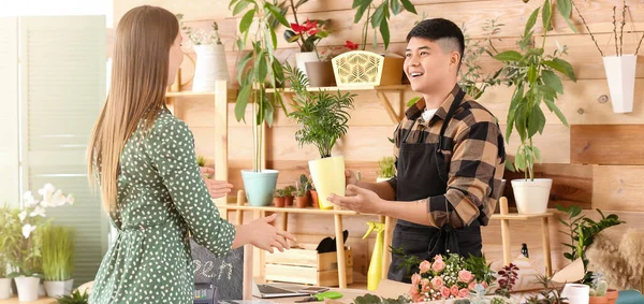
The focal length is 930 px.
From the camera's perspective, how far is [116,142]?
1995 mm

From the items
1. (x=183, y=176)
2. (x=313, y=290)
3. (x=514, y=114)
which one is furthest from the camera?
(x=514, y=114)

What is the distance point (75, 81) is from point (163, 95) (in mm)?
3253

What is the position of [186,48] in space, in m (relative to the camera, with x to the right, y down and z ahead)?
(-0.71, -0.54, 4.82)

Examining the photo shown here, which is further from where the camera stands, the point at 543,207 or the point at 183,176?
the point at 543,207

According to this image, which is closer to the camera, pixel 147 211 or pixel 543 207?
pixel 147 211

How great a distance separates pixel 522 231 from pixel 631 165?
540 millimetres

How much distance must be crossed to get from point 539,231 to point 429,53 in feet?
4.56

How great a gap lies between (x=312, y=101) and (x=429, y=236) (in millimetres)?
1435

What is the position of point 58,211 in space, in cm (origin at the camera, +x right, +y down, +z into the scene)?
(-146, 33, 512)

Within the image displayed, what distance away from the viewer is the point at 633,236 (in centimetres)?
349

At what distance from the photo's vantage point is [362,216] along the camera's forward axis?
438 cm

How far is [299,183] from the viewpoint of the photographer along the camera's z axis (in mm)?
4469

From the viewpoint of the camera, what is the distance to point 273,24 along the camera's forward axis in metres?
4.37

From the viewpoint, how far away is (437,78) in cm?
288

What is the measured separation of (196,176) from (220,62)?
2616 mm

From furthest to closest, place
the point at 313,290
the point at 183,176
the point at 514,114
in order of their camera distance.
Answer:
1. the point at 514,114
2. the point at 313,290
3. the point at 183,176

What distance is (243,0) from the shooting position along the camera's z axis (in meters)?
4.25

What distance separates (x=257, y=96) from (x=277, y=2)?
45 centimetres

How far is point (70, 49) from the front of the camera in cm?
509

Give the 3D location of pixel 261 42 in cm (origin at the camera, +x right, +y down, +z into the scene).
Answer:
(-29, -53, 449)

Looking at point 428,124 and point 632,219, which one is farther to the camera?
point 632,219

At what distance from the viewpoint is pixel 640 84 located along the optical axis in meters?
3.75
